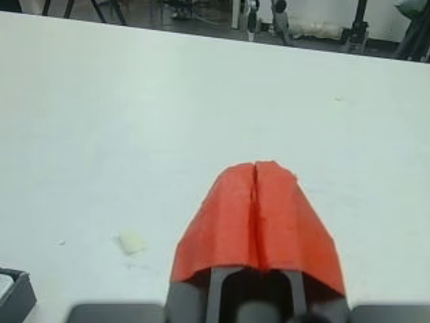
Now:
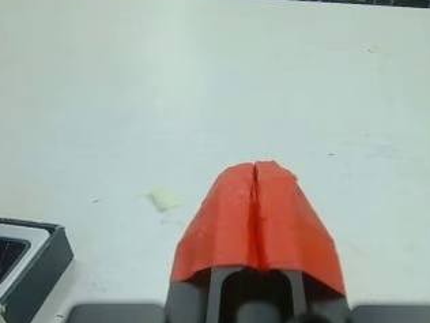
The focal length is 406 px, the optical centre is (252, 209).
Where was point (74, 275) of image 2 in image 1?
[35, 322]
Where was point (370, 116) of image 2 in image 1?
[334, 164]
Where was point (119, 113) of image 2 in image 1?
[91, 151]
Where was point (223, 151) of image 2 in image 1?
[192, 195]
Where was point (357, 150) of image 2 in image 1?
[320, 198]
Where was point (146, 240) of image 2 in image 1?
[111, 285]
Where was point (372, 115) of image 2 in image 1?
[336, 162]
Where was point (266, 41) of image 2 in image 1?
[240, 83]
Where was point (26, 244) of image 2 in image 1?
out of view
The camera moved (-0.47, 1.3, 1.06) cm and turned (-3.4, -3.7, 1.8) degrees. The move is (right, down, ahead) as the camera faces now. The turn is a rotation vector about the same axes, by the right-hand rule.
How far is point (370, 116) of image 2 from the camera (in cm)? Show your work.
Match in image 1: (334, 164)
Lens distortion: small
Without the rotation = (334, 164) rotated by (3.4, 3.7, -1.8) degrees = (361, 135)
Disparity in y = 135 - 116 = 19 px
Pixels from centre = 135 - 209 = -74 px
Depth = (focal length * move down - pixels from centre * move ahead) / disparity = (406 * 1.3 - (-74) * 1.06) / 19 = (527.8 - (-78.44)) / 19 = 606.24 / 19 = 31.9 cm
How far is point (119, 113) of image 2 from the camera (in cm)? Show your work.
Match in image 1: (91, 151)
Lens distortion: small
Without the rotation = (91, 151) rotated by (3.4, 3.7, -1.8) degrees = (117, 132)
Disparity in y = 132 - 113 = 19 px
Pixels from centre = 132 - 209 = -77 px
Depth = (focal length * move down - pixels from centre * move ahead) / disparity = (406 * 1.3 - (-77) * 1.06) / 19 = (527.8 - (-81.62)) / 19 = 609.42 / 19 = 32.1 cm
